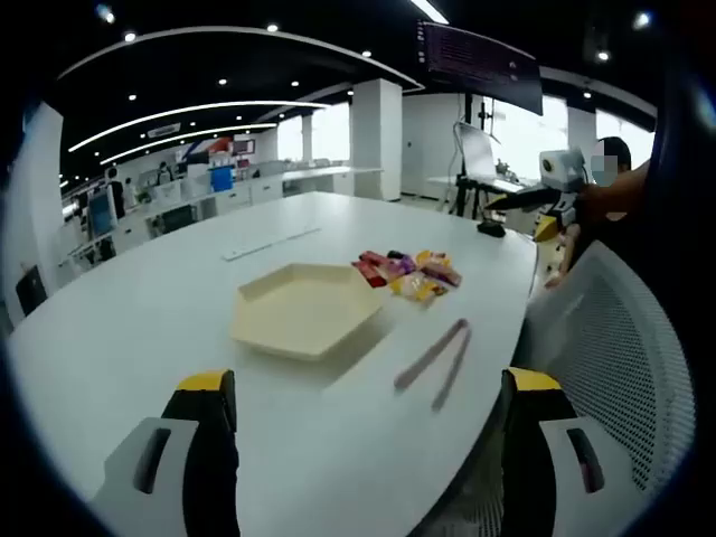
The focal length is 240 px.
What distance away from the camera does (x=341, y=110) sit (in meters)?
4.580

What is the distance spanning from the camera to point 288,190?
3.051 m

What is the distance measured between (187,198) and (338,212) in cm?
203.9

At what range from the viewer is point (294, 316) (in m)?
0.320

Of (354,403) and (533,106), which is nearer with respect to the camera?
(354,403)

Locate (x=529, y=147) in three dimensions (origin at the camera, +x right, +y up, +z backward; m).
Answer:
(2.884, 2.193, -3.004)

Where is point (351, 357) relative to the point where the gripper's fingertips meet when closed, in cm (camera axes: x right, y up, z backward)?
(-1.5, -5.0, -13.7)

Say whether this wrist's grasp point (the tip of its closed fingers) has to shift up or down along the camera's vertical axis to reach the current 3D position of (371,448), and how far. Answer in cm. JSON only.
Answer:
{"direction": "down", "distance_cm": 10.2}

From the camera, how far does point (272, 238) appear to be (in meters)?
0.625

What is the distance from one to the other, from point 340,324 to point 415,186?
510.0 cm

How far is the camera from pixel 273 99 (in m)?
4.164

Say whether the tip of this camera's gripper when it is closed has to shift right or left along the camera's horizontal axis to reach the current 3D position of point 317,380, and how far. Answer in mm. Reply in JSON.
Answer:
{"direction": "left", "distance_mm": 51}

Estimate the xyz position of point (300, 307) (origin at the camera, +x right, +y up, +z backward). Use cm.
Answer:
(-9.9, -5.3, -33.8)

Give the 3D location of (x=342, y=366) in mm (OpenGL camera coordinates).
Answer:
(-27, -107, -250)

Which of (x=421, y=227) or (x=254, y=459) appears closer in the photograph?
(x=254, y=459)

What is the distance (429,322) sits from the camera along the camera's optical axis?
0.316 meters

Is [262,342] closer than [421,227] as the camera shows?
Yes

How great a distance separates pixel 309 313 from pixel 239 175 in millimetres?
4597

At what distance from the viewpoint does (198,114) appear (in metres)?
3.740

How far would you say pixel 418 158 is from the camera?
4.602 meters

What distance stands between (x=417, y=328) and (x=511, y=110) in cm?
473.6

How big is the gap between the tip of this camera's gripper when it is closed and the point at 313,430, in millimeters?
118

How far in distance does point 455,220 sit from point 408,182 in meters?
4.567

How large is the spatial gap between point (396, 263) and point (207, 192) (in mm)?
2476

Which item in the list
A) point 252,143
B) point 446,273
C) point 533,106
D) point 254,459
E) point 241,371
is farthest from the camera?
point 252,143

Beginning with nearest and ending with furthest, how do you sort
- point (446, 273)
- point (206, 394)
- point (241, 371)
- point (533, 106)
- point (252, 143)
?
point (206, 394), point (241, 371), point (446, 273), point (533, 106), point (252, 143)

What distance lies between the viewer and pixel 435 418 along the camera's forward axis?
186 millimetres
